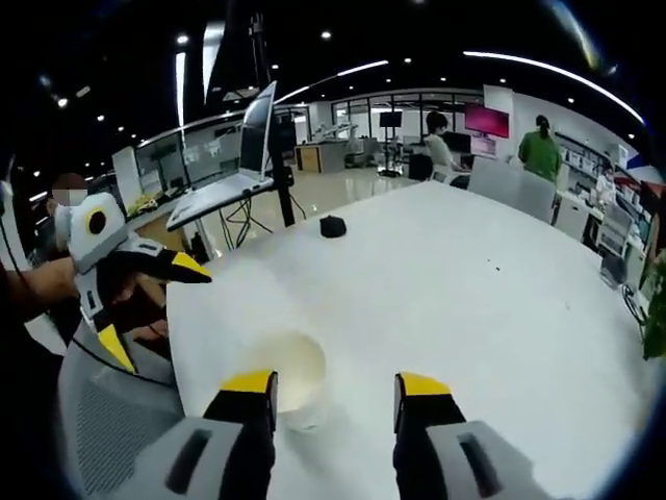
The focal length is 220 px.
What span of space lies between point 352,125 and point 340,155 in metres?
0.861

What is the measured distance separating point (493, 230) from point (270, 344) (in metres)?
0.666

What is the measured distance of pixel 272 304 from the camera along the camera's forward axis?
35.6cm

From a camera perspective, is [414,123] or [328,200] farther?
[414,123]

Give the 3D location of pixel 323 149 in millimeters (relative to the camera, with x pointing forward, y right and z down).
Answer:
(4206, -224, -2540)

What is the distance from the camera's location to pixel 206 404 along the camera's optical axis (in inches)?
8.07

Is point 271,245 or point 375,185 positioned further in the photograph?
point 375,185

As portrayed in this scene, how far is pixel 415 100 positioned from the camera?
3.927m

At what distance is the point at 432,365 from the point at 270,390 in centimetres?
22.9

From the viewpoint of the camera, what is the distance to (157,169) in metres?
3.872

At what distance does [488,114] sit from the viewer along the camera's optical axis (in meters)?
1.639

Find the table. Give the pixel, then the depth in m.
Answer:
[468, 282], 0.356 m

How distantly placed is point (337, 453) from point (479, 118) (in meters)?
3.088

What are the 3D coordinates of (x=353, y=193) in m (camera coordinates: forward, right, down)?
(3.185, 0.299, -1.135)

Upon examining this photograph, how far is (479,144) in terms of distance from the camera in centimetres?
198.6

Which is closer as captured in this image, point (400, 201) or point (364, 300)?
point (364, 300)

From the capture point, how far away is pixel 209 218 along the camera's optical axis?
293.0 cm

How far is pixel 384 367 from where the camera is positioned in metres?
0.248

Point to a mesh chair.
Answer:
(104,417)
